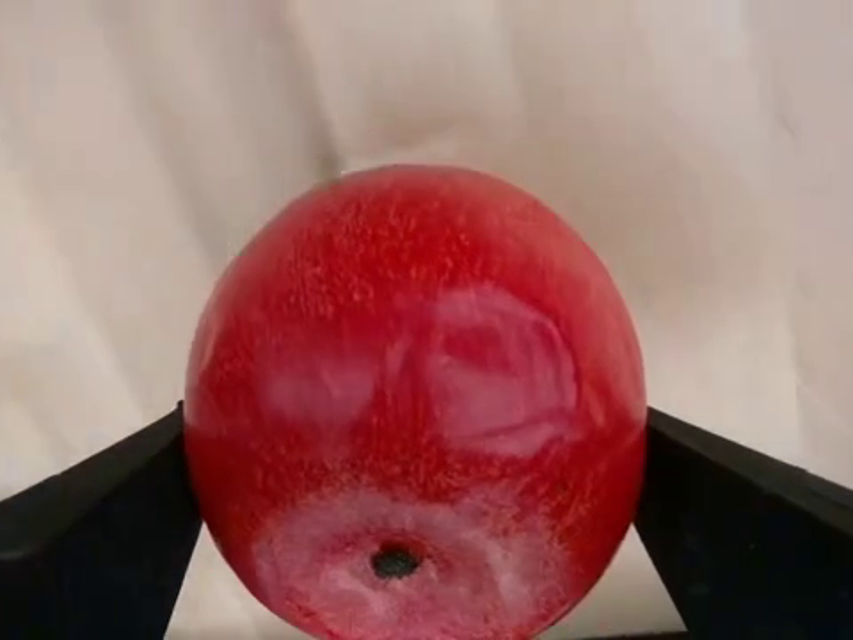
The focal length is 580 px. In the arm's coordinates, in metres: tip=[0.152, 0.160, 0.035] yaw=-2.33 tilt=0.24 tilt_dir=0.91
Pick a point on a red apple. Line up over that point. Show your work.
Red apple: pixel (414, 400)
Going straight down, the gripper lands at: (419, 419)
Offset right in the picture ≈ 0.003 m
Offset up in the picture ≈ 0.021 m
Picture right, in the arm's axes = (cos(yaw), sin(yaw)) = (cos(-2.33), sin(-2.33)) = (-0.688, -0.725)
Picture up, in the arm's axes = (-sin(yaw), cos(yaw)) = (0.725, -0.688)
Move = offset right × picture right + offset up × picture up = 0.003 × (-0.688, -0.725) + 0.021 × (0.725, -0.688) = (0.013, -0.017) m
New position = tip + move = (0.152, 0.160) + (0.013, -0.017) = (0.165, 0.143) m
Length of the move = √(0.013² + (-0.017)²) = 0.021 m
Lined up already (within 0.02 m)? 0.021 ≥ 0.02, so no
